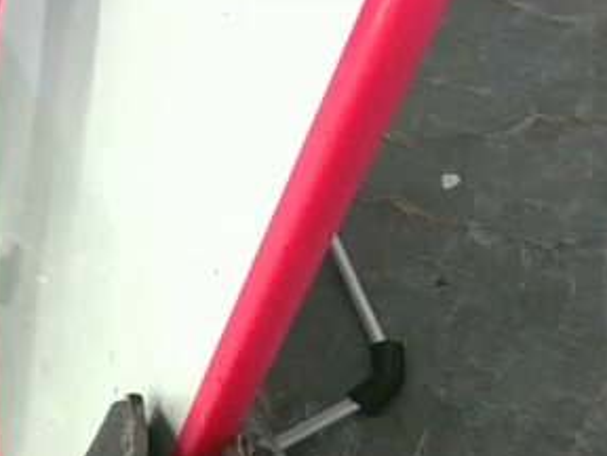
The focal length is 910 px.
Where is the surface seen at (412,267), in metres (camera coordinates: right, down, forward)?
(0.036, 0.014, 0.319)

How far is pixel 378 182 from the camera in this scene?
0.349 metres

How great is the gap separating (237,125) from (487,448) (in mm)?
178

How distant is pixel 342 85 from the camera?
95 millimetres

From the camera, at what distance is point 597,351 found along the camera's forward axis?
0.893 ft

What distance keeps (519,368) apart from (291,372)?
78 millimetres

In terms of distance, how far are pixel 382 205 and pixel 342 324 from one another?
0.050m

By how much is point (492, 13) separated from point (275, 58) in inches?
11.04

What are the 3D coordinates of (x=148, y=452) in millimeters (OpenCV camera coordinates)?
(-23, 33, 131)

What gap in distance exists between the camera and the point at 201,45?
0.136 metres

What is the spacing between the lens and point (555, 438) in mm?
262

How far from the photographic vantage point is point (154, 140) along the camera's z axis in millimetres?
151

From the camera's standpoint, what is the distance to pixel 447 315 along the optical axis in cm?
30.1

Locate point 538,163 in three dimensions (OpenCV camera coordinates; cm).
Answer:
(7.8, -2.1, 32.1)

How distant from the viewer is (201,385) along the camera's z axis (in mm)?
121

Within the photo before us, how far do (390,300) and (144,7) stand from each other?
6.74 inches

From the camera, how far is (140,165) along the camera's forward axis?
15.7cm
